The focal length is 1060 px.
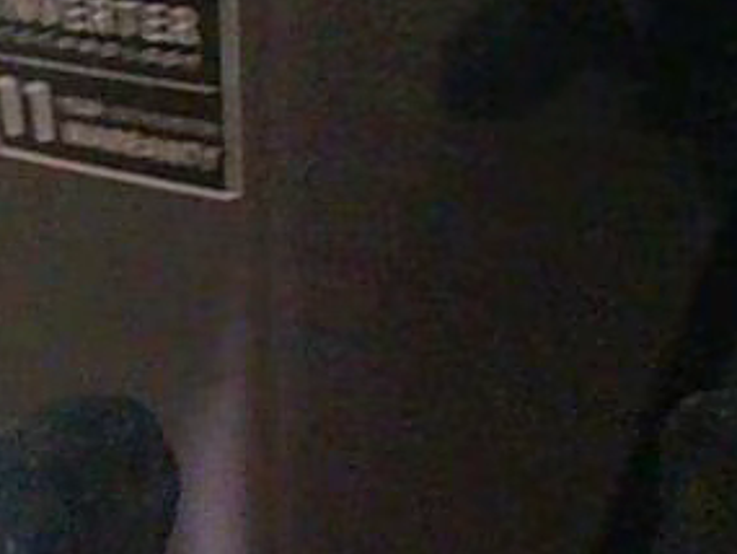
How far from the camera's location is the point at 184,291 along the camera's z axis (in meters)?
0.169

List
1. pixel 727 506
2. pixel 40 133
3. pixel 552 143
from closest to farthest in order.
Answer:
1. pixel 727 506
2. pixel 552 143
3. pixel 40 133

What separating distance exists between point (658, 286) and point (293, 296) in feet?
0.178

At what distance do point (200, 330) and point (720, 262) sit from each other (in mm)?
82

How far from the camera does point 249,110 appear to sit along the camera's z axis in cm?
14.8

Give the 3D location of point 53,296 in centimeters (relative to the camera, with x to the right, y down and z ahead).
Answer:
(-5.5, 0.4, 18.3)

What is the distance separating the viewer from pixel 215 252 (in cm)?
16.2

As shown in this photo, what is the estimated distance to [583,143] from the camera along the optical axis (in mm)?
133

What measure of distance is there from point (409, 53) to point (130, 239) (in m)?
0.059

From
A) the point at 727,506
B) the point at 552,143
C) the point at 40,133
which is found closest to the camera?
the point at 727,506

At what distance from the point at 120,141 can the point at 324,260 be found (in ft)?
0.119

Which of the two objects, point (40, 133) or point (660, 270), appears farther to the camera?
point (40, 133)

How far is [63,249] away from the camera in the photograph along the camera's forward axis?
176 mm

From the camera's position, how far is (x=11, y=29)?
15.9 cm

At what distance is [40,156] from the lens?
0.552 feet

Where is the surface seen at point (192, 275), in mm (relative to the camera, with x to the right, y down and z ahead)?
(-28, 0, 166)

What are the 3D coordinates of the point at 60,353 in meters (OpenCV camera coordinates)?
(-0.056, 0.014, 0.190)

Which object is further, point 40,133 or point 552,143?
point 40,133

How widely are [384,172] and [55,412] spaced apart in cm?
6.8

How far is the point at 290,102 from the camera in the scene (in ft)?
0.475

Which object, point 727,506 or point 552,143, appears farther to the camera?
point 552,143

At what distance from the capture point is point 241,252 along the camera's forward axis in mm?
160

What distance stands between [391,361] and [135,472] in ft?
0.239
